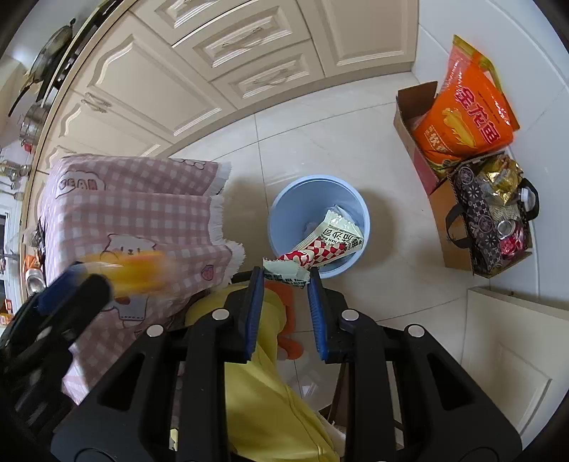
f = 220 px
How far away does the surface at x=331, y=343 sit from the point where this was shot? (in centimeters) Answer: 6.6 cm
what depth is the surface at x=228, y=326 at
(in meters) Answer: 0.074 m
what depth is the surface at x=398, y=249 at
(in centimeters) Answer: 66.2 cm
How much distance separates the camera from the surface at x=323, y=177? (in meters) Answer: 0.511 m
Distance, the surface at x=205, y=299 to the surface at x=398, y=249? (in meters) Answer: 0.607 m
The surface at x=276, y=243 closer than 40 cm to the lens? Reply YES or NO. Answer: NO
